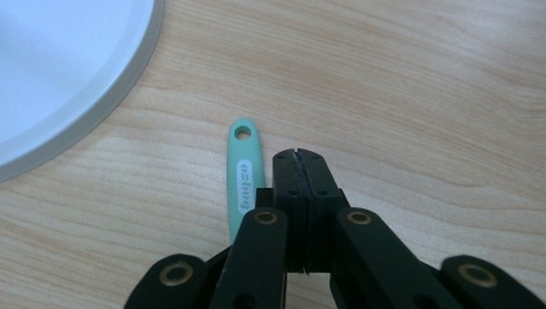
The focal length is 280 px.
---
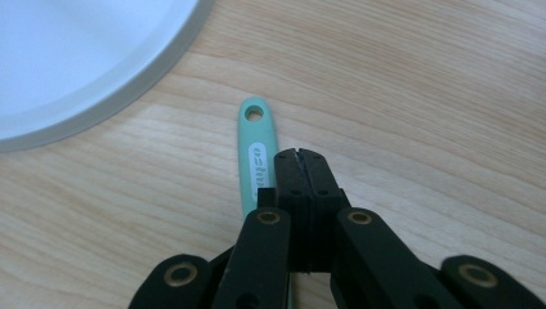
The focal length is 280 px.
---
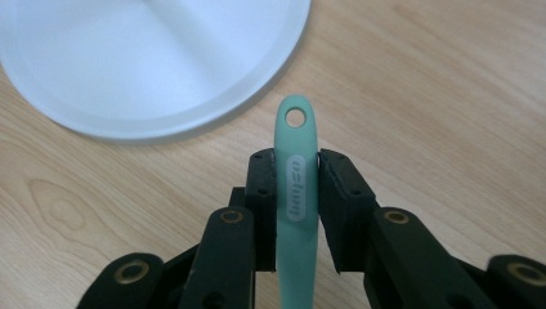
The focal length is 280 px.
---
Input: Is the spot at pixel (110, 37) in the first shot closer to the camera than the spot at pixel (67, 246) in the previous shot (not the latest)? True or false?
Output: false
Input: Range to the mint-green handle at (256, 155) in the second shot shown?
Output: approximately 9.6 cm
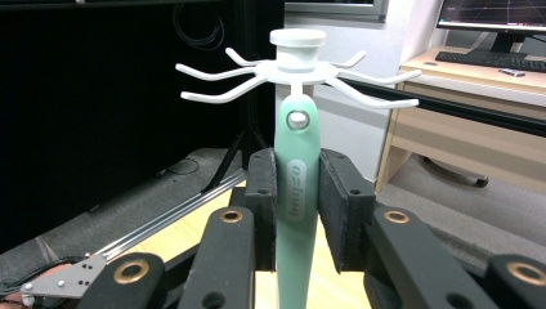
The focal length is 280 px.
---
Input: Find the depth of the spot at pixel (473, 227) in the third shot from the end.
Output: approximately 11.0 cm
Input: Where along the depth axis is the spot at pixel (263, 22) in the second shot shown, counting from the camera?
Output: approximately 14.2 cm
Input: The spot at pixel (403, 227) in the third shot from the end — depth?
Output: approximately 11.2 cm
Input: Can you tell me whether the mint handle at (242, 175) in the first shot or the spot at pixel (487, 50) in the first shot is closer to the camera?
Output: the mint handle at (242, 175) in the first shot
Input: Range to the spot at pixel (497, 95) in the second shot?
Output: approximately 12.4 cm
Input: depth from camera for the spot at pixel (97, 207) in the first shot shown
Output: approximately 13.0 cm
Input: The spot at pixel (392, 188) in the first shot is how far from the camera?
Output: approximately 13.2 cm
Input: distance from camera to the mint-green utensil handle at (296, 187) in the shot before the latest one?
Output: approximately 10.2 cm
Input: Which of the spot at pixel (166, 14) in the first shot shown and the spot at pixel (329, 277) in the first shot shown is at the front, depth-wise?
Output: the spot at pixel (329, 277) in the first shot shown
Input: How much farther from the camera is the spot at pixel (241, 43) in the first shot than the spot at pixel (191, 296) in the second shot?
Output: 10.9 cm
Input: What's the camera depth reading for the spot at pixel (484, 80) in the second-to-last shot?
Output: approximately 17.0 cm
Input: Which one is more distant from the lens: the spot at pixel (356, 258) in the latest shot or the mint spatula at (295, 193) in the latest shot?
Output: the mint spatula at (295, 193) in the latest shot
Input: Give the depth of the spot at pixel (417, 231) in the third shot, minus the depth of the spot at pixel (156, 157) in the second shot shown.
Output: -6.0 cm
